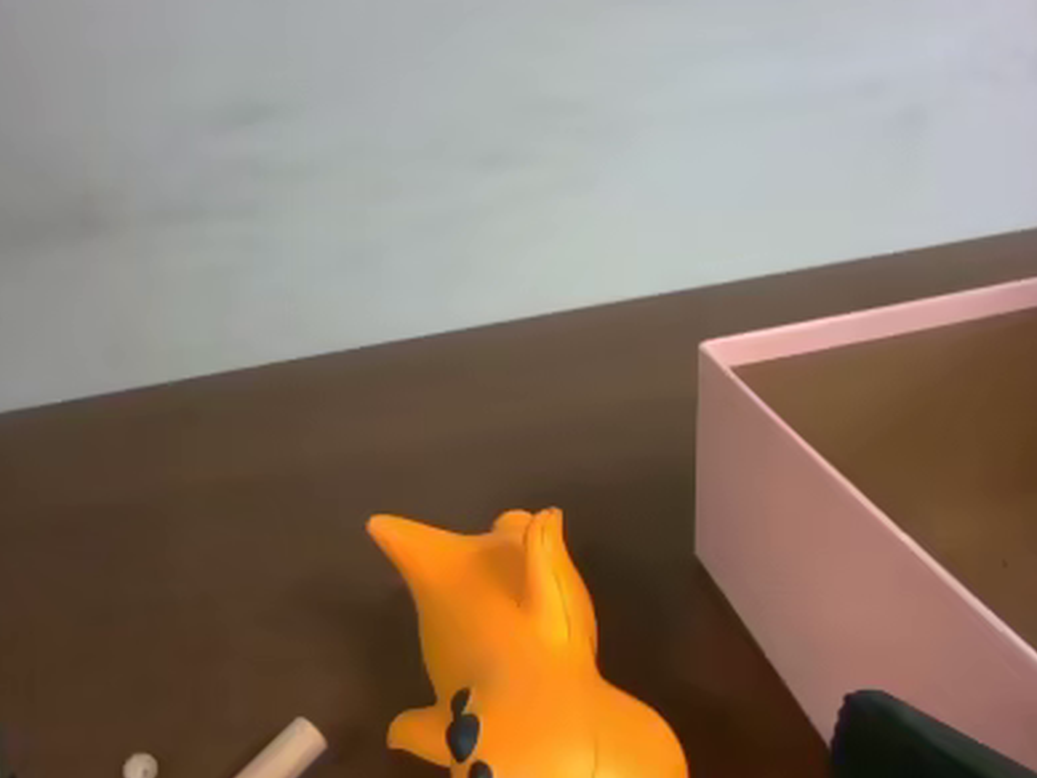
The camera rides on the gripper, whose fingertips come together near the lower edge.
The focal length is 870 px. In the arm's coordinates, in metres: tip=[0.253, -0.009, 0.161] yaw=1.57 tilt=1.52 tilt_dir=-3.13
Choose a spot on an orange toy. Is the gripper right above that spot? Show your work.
Orange toy: pixel (558, 752)
Spot straight below the gripper: below the picture
Offset right in the picture ≈ 0.020 m
Offset up in the picture ≈ 0.088 m
Picture right, in the arm's axes = (cos(yaw), sin(yaw)) = (cos(1.57), sin(1.57)) = (0.001, 1.000)
Picture up, in the arm's axes = (-sin(yaw), cos(yaw)) = (-1.000, 0.001)
Move = offset right * picture right + offset up * picture up = 0.020 * (0.001, 1.000) + 0.088 * (-1.000, 0.001) = (-0.088, 0.020) m
Target = tip + move = (0.253, -0.009) + (-0.088, 0.020) = (0.165, 0.011) m
Length of the move = sqrt((-0.088)^2 + 0.020^2) = 0.090 m
Lined up (within 0.02 m)? 0.090 >= 0.02, so no
